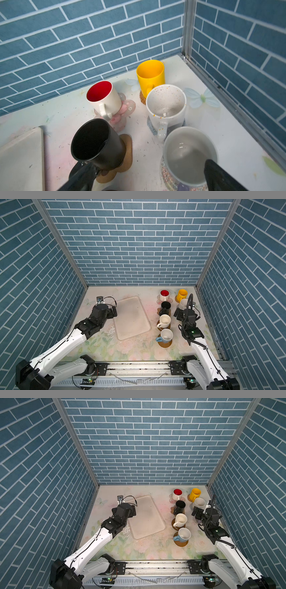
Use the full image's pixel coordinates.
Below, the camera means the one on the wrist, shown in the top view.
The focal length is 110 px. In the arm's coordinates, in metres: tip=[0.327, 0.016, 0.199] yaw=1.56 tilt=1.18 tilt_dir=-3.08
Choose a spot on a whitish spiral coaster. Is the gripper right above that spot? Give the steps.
Whitish spiral coaster: pixel (165, 175)
Going straight down, the gripper lands at: (164, 188)
Error right in the image ≈ 0.006 m
Error up in the image ≈ 0.022 m
Image right, in the arm's axes = (cos(yaw), sin(yaw)) = (cos(1.56), sin(1.56)) = (0.011, 1.000)
Image up, in the arm's axes = (-sin(yaw), cos(yaw)) = (-1.000, 0.011)
Move = error right · image right + error up · image up = 0.006 · (0.011, 1.000) + 0.022 · (-1.000, 0.011) = (-0.022, 0.006) m
New position = tip + move = (0.327, 0.016) + (-0.022, 0.006) = (0.305, 0.022) m
Length of the move = √((-0.022)² + 0.006²) = 0.023 m
Lined up (within 0.02 m)? 0.023 ≥ 0.02, so no
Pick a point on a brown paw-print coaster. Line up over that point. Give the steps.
Brown paw-print coaster: pixel (127, 154)
Going straight down, the gripper lands at: (164, 188)
Error right in the image ≈ -0.087 m
Error up in the image ≈ 0.068 m
Image right, in the arm's axes = (cos(yaw), sin(yaw)) = (cos(1.56), sin(1.56)) = (0.011, 1.000)
Image up, in the arm's axes = (-sin(yaw), cos(yaw)) = (-1.000, 0.011)
Move = error right · image right + error up · image up = -0.087 · (0.011, 1.000) + 0.068 · (-1.000, 0.011) = (-0.069, -0.086) m
New position = tip + move = (0.327, 0.016) + (-0.069, -0.086) = (0.258, -0.070) m
Length of the move = √((-0.069)² + (-0.086)²) = 0.110 m
Lined up already (within 0.02 m)? 0.110 ≥ 0.02, so no
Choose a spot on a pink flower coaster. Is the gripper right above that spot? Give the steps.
Pink flower coaster: pixel (124, 108)
Going straight down, the gripper lands at: (164, 188)
Error right in the image ≈ -0.116 m
Error up in the image ≈ 0.209 m
Image right, in the arm's axes = (cos(yaw), sin(yaw)) = (cos(1.56), sin(1.56)) = (0.011, 1.000)
Image up, in the arm's axes = (-sin(yaw), cos(yaw)) = (-1.000, 0.011)
Move = error right · image right + error up · image up = -0.116 · (0.011, 1.000) + 0.209 · (-1.000, 0.011) = (-0.210, -0.114) m
New position = tip + move = (0.327, 0.016) + (-0.210, -0.114) = (0.117, -0.098) m
Length of the move = √((-0.210)² + (-0.114)²) = 0.239 m
Lined up (within 0.02 m)? 0.239 ≥ 0.02, so no
